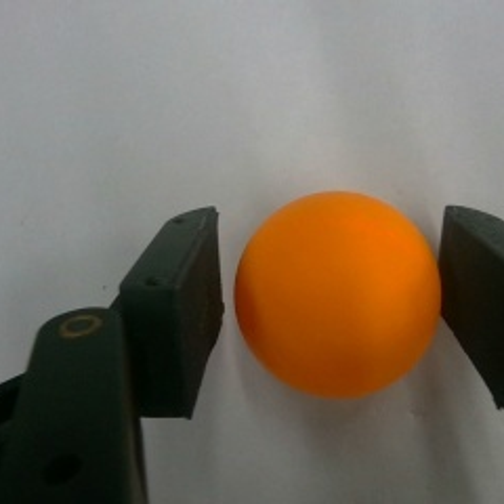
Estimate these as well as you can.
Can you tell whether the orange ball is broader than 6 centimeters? Nope
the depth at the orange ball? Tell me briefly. 7.7 centimeters from the camera.
